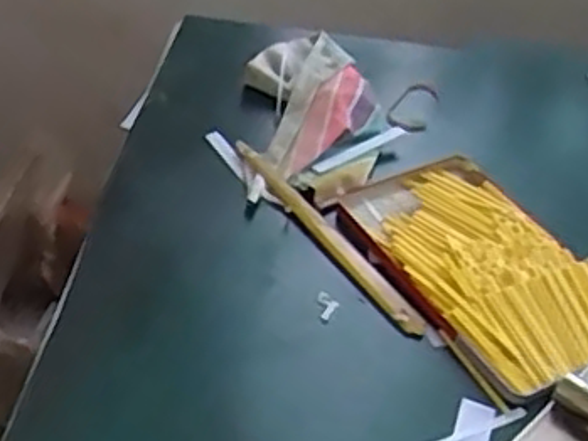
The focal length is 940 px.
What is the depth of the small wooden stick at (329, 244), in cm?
65.9
